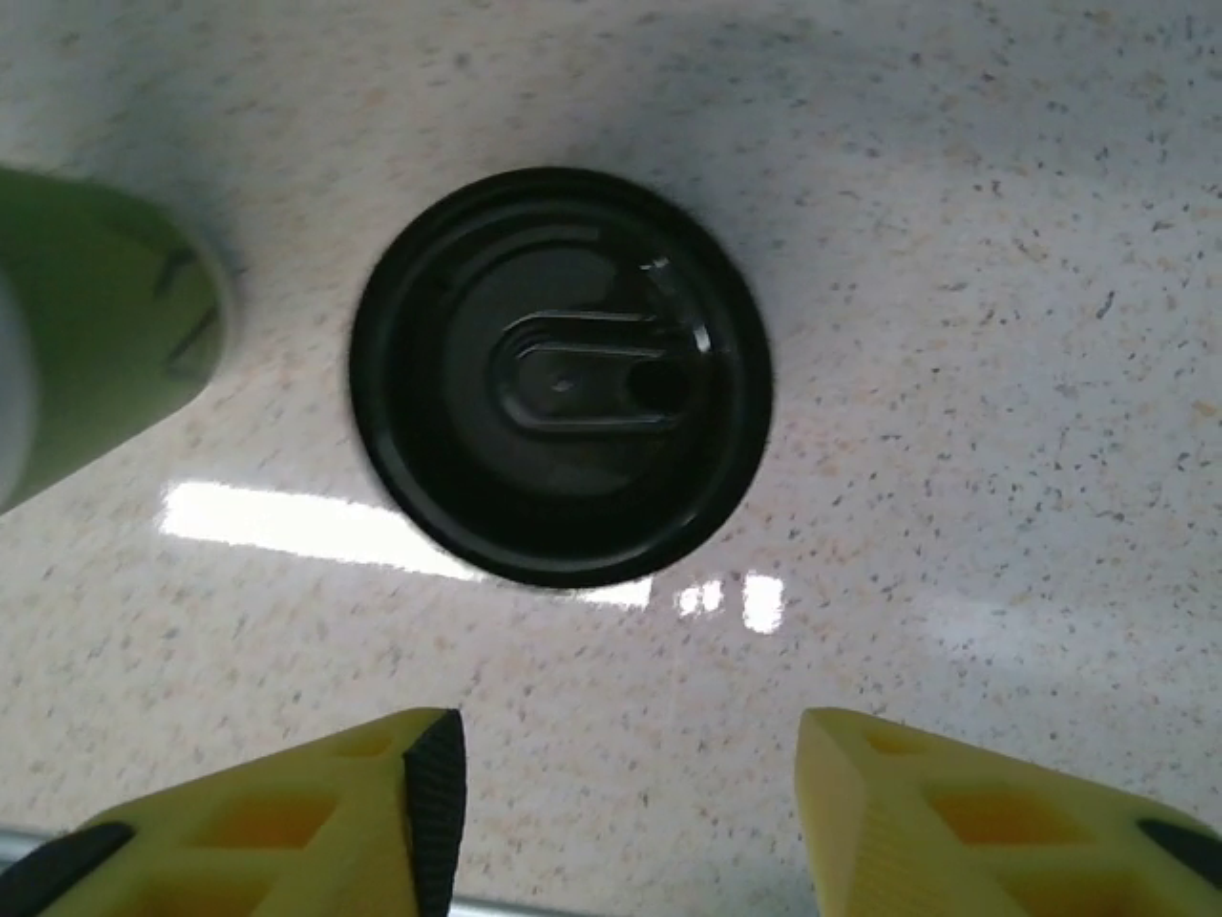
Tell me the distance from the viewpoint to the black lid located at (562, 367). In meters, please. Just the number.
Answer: 0.179
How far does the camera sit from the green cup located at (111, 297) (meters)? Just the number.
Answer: 0.160
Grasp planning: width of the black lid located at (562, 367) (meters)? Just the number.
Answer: 0.093
